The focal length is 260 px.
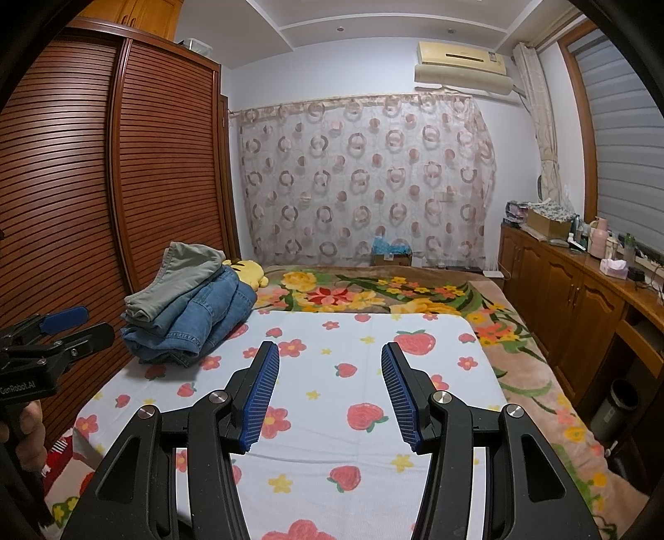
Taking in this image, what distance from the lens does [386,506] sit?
20.2 centimetres

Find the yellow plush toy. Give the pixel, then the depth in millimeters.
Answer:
(248,272), 1310 millimeters

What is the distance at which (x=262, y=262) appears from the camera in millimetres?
2564

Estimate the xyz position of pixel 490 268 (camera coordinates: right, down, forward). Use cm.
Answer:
(142.2, -16.8, 201.3)

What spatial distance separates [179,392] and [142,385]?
0.08m

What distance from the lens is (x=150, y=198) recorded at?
0.83 meters

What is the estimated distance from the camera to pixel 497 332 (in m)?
0.88

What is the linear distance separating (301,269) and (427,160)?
53.37 inches

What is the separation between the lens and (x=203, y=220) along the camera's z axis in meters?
1.21

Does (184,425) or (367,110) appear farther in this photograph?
(367,110)

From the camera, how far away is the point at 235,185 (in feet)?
7.57

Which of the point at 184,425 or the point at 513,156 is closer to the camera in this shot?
the point at 184,425

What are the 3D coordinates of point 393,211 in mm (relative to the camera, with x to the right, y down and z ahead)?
(536, -639, 2098)

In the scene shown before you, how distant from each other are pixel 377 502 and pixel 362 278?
128.0 centimetres

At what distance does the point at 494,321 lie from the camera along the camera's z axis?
0.96m

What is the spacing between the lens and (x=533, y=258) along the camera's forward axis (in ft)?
4.57

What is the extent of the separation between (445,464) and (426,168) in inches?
87.99

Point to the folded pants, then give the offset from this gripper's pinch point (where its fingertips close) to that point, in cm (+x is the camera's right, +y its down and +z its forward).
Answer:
(189, 310), offset (-23.2, 0.0, 26.6)

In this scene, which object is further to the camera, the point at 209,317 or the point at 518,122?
the point at 518,122
